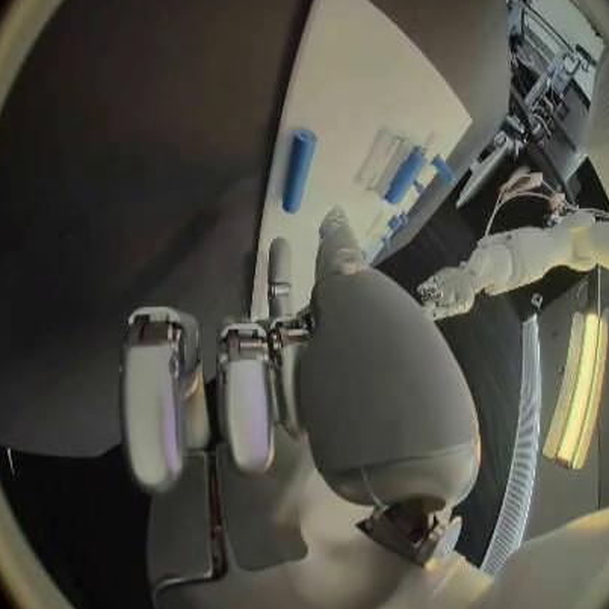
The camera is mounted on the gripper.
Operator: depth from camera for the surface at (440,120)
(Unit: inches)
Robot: About 7.1in.
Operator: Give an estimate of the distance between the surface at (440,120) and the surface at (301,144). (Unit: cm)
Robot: Best guess: 22.4cm.
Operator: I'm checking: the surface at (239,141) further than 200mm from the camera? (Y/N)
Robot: N
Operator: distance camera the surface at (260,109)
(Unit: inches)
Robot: Looks like 3.4in.
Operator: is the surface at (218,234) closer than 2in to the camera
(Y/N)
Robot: N
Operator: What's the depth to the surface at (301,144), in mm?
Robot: Depth: 104mm.
